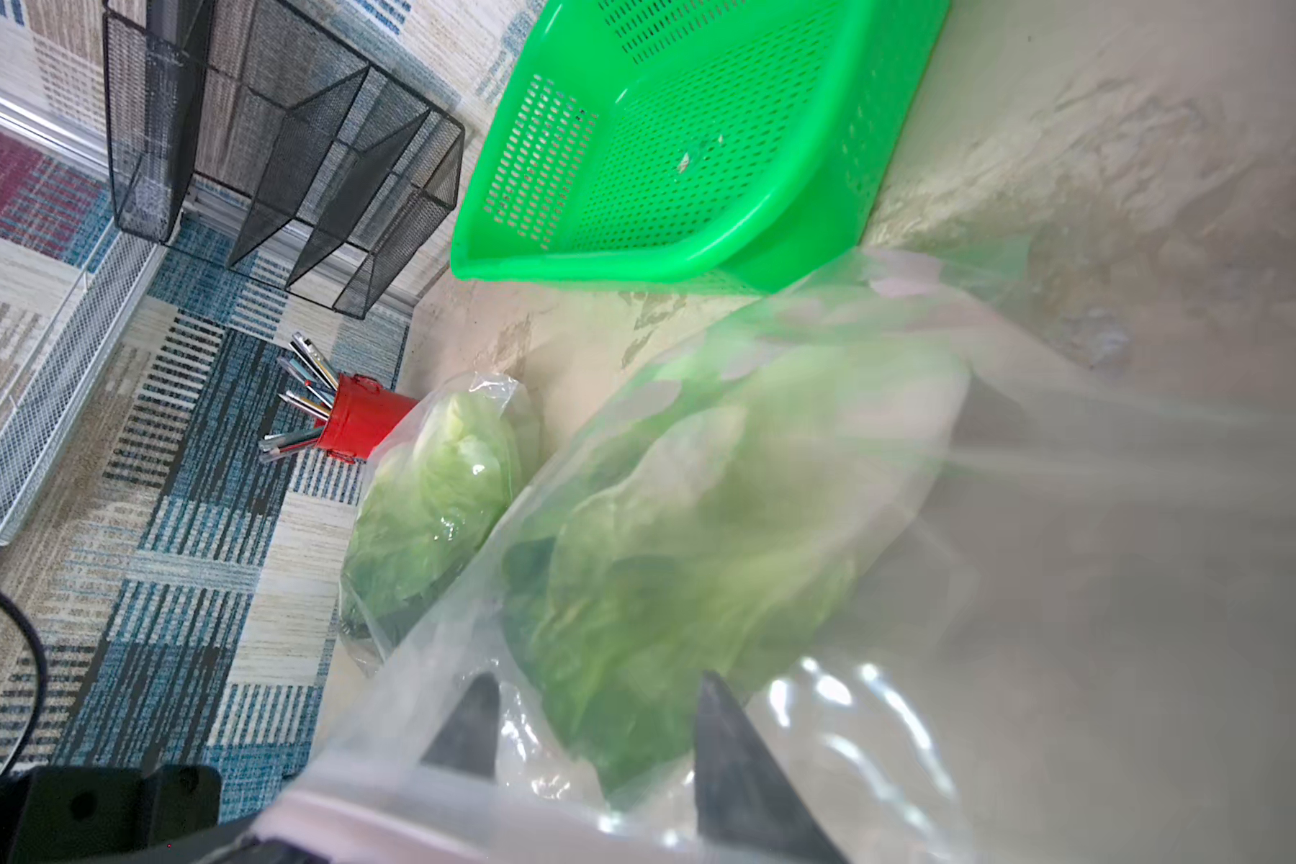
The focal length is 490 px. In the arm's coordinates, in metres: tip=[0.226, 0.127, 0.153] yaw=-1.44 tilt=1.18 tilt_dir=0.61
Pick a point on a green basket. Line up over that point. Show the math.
Green basket: at (688, 145)
Going straight down, the gripper lands at: (896, 711)
Gap right in the picture ~ -0.049 m
Gap up in the picture ~ 0.359 m
Picture right, in the arm's axes = (cos(yaw), sin(yaw)) = (cos(-1.44), sin(-1.44)) = (0.130, -0.991)
Picture up, in the arm's axes = (-sin(yaw), cos(yaw)) = (0.991, 0.130)
Move = gap right * picture right + gap up * picture up = -0.049 * (0.130, -0.991) + 0.359 * (0.991, 0.130) = (0.349, 0.095) m
Target = tip + move = (0.226, 0.127) + (0.349, 0.095) = (0.575, 0.222) m
Distance to move = sqrt(0.349**2 + 0.095**2) = 0.362 m
Already lined up (within 0.02 m)? 0.362 >= 0.02, so no
